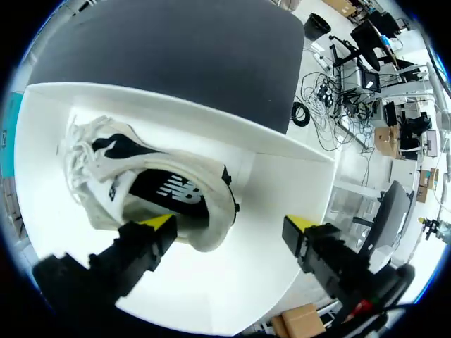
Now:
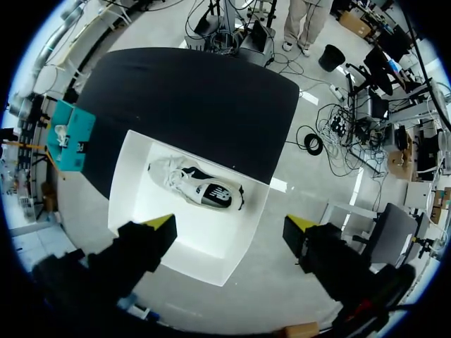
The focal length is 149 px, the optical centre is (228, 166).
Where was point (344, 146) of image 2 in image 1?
[332, 117]
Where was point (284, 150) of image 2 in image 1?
hidden
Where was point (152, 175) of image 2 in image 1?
[62, 165]
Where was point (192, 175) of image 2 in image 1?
[108, 152]
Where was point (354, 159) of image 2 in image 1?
[343, 132]
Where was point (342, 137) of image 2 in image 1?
[330, 108]
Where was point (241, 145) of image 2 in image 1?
[220, 83]
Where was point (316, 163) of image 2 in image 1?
[304, 134]
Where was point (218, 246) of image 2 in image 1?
[196, 277]
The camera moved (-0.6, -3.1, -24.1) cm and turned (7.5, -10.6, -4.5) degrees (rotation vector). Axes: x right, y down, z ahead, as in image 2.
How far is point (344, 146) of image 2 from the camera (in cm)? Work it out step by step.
Same point in image 1: (332, 117)
Lens distortion: too large to triangulate
Estimated depth ~ 115.4 cm
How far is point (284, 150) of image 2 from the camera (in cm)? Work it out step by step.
Same point in image 1: hidden, so can't triangulate
Estimated depth ~ 119.9 cm
